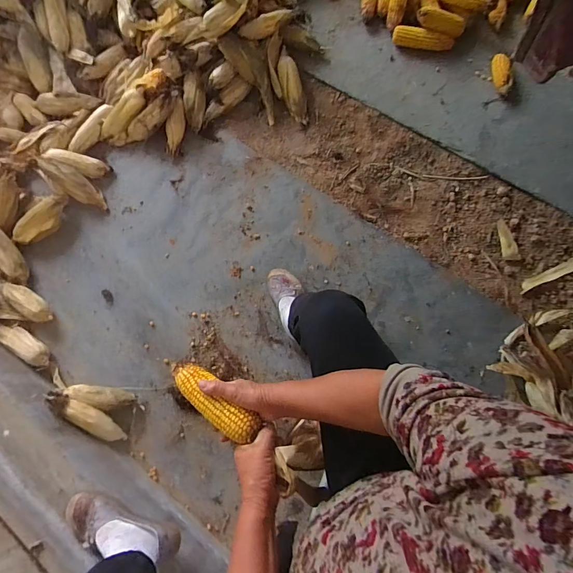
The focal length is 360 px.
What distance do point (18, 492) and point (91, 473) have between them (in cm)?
12.9

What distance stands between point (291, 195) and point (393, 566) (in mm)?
950

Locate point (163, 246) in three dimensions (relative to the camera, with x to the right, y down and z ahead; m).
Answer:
(-0.366, -0.118, 1.084)

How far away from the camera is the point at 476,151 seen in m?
1.069

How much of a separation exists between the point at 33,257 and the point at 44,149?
1.106 feet

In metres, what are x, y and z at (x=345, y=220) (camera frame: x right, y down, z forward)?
(0.171, -0.189, 1.052)

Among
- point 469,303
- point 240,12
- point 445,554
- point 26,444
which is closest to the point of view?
point 445,554

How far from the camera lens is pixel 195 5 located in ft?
3.647

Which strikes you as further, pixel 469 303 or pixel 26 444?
pixel 469 303

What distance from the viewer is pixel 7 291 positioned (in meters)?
1.020

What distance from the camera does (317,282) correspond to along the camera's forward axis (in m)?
1.011

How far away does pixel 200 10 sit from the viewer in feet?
3.655

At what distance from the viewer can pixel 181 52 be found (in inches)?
43.43

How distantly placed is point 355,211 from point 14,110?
1136mm

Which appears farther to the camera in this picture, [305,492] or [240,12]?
[240,12]

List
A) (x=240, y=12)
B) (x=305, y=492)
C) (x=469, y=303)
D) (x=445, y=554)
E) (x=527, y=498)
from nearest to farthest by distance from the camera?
(x=527, y=498)
(x=445, y=554)
(x=305, y=492)
(x=469, y=303)
(x=240, y=12)

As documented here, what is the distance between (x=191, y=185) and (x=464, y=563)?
43.30 inches

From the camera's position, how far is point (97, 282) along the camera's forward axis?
1.076m

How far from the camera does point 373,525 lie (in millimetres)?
299

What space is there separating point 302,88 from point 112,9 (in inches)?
26.08

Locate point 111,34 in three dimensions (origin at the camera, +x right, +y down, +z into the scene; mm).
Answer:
(-575, -827, 1198)

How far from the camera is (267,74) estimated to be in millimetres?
1164

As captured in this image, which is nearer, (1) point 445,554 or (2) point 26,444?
(1) point 445,554
